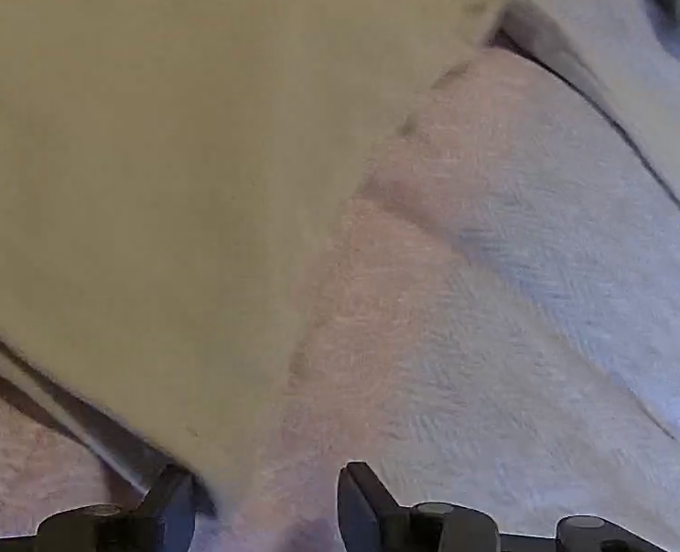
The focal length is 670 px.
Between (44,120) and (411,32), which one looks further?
(411,32)

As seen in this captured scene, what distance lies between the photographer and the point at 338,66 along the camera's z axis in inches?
10.93

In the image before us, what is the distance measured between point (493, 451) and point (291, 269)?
0.094 m

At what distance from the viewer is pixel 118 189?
0.198 m

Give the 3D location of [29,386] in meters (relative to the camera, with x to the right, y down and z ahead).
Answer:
(-0.077, 0.027, 0.156)

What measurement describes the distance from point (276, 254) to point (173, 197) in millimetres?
37

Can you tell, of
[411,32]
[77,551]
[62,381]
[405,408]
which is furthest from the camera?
[411,32]

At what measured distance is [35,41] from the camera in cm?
20.9

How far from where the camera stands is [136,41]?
0.757 feet

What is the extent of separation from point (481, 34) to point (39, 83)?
0.813 feet

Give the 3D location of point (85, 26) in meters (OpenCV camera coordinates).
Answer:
(-0.090, -0.093, 0.223)

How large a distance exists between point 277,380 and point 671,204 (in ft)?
0.926

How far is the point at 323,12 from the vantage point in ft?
0.952

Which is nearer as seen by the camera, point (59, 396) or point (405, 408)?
point (59, 396)

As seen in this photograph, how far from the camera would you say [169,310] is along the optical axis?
0.609 feet

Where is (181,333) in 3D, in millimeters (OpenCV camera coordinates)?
(-44, 16, 183)

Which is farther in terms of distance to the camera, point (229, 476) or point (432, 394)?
point (432, 394)

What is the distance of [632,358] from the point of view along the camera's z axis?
0.287 metres

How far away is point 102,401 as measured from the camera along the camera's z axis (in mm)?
159

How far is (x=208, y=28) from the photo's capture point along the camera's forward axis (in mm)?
249

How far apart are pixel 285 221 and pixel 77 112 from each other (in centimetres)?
7.8

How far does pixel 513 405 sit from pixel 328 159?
0.372 feet

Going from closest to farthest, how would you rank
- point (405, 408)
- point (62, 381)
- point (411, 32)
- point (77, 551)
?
1. point (77, 551)
2. point (62, 381)
3. point (405, 408)
4. point (411, 32)
